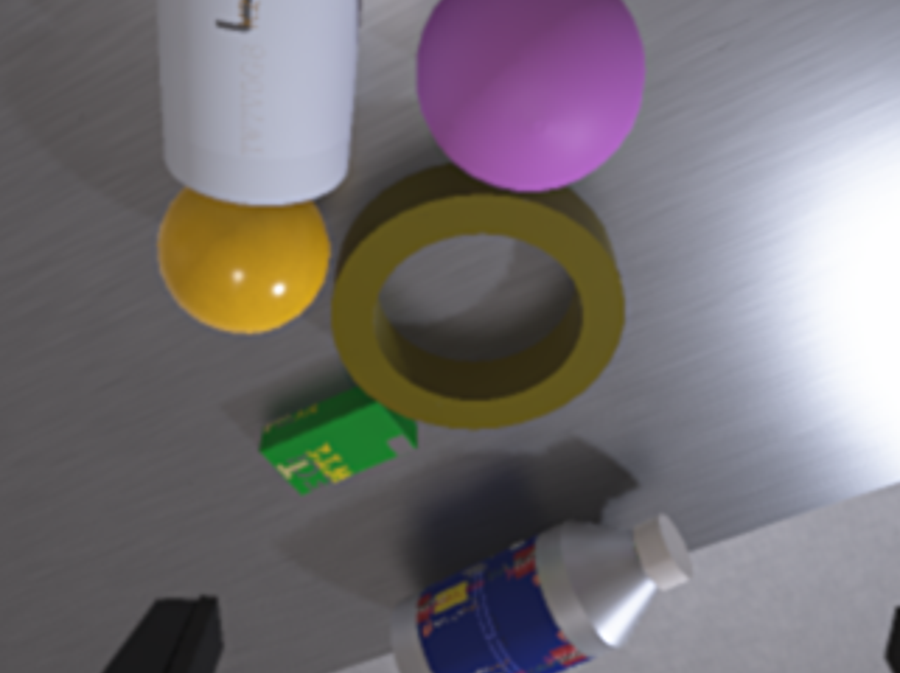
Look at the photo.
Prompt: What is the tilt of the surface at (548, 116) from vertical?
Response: 83°

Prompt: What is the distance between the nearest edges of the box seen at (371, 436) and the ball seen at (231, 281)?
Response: 0.062 m

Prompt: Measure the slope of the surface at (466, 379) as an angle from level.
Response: 90°

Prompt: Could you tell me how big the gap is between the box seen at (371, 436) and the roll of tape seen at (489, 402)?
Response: 0.006 m

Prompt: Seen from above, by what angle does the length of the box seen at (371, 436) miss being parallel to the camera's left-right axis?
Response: 29°

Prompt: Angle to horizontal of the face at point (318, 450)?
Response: 0°

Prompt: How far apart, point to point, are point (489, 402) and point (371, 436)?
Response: 0.054 m

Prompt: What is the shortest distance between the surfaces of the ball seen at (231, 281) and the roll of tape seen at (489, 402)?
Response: 0.005 m

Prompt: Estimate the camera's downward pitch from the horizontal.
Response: 51°

